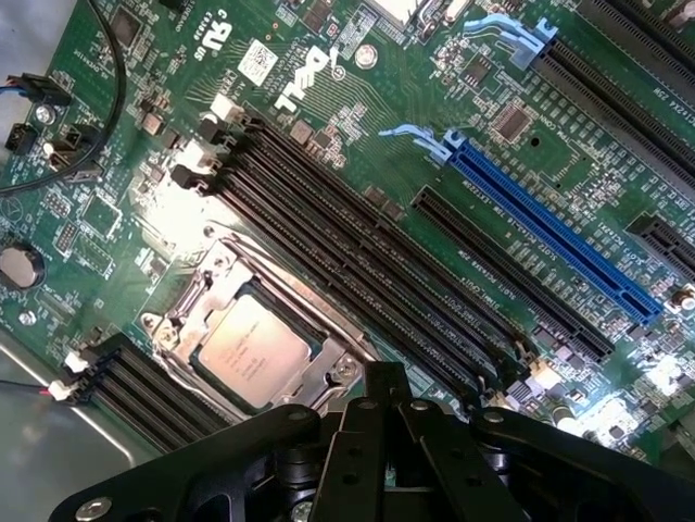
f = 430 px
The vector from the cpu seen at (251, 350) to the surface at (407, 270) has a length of 75 millimeters.
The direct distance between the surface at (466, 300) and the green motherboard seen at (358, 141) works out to 73 millimeters.
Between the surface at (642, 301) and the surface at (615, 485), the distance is 88 millimeters.
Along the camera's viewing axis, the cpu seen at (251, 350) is 183 millimeters out.
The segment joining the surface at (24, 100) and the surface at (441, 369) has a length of 212 millimeters.
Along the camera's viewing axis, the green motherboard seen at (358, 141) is 161 millimeters out.
